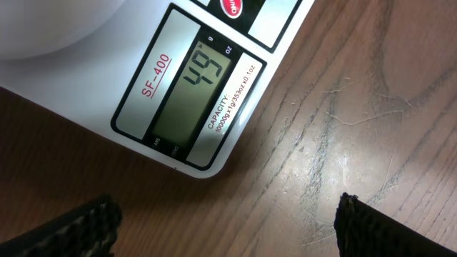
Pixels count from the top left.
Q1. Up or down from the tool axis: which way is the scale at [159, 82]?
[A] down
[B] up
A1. [B]

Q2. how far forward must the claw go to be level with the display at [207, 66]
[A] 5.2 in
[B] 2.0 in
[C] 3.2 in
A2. [B]

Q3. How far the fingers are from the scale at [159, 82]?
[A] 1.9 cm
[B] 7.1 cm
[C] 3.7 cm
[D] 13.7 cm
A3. [B]

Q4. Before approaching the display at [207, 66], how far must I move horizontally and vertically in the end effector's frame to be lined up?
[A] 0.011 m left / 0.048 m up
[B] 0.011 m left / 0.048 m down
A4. [A]

